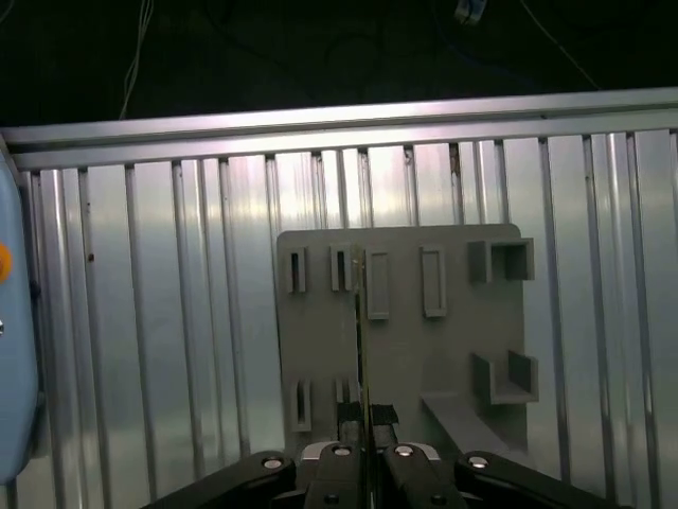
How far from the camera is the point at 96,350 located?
1.162 ft

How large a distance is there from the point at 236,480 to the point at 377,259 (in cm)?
26.1

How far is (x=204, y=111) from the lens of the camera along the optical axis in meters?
1.15

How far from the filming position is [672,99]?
368 millimetres

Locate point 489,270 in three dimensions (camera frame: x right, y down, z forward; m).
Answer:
(0.116, 0.008, 0.318)

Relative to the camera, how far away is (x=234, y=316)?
1.183 ft

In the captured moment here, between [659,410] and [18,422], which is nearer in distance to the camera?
[18,422]

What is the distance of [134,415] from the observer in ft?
1.16

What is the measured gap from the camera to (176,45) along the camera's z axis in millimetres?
1159

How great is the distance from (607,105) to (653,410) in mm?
273

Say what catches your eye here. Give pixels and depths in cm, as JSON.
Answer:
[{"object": "ribbed tabletop", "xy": [160, 318], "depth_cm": 35.5}, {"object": "grey holder tray", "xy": [408, 361], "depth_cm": 35.4}]

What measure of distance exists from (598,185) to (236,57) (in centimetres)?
106.3

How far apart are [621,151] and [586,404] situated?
0.23 m

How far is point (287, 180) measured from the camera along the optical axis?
0.36 meters

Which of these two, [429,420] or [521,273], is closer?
[521,273]

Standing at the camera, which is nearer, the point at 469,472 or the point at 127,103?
the point at 469,472

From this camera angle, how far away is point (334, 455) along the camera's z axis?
11.1cm

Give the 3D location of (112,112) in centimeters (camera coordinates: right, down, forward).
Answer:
(-61.6, -40.6, 114.2)
